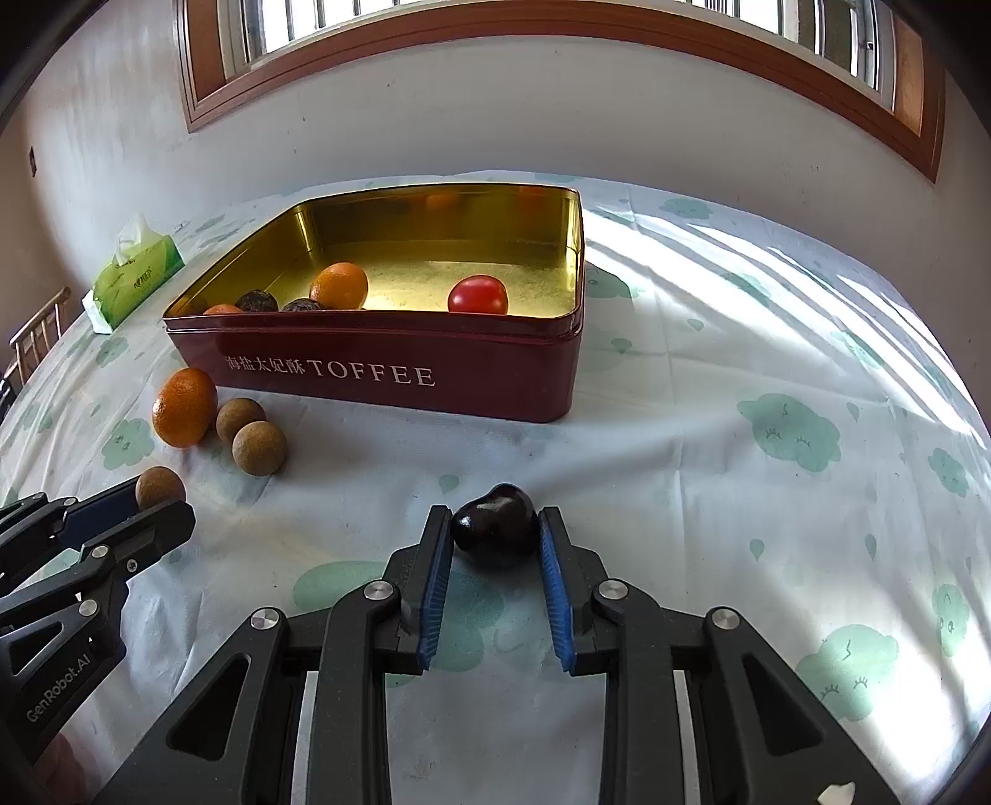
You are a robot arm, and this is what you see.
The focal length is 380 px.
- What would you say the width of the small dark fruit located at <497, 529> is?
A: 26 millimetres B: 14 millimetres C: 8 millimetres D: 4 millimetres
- A
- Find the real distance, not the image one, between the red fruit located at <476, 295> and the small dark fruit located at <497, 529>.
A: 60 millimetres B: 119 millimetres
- B
